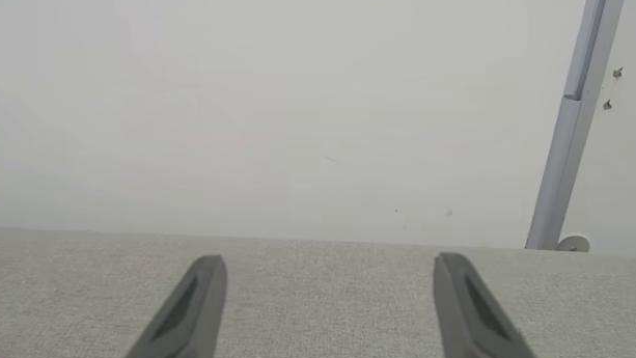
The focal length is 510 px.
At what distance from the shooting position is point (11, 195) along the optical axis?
2.077ft

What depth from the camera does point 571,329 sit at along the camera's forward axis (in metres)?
0.36

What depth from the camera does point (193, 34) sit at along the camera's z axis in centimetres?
55.7

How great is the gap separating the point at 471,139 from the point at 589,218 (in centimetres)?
23.8

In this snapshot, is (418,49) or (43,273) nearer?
(43,273)

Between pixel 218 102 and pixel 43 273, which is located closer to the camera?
pixel 43 273

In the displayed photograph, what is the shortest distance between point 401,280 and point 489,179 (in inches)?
11.13

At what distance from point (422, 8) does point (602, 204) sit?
38.3cm

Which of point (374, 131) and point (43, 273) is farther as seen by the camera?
point (374, 131)

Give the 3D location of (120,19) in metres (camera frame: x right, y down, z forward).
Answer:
(-0.211, -0.171, 0.549)

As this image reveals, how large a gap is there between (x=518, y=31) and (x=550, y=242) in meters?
0.31

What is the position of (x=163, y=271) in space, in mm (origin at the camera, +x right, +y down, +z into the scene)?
(-124, 75, 413)

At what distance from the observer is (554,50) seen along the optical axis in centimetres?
57.0

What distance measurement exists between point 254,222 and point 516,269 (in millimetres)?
333

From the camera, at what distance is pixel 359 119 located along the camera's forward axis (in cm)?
60.2

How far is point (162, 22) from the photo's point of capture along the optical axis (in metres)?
0.55

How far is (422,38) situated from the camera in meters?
0.56

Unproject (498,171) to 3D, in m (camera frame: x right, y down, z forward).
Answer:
(0.224, -0.009, 0.635)

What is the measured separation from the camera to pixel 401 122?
60.6 centimetres

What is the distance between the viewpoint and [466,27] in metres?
0.56

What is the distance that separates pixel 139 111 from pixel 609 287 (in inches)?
19.96
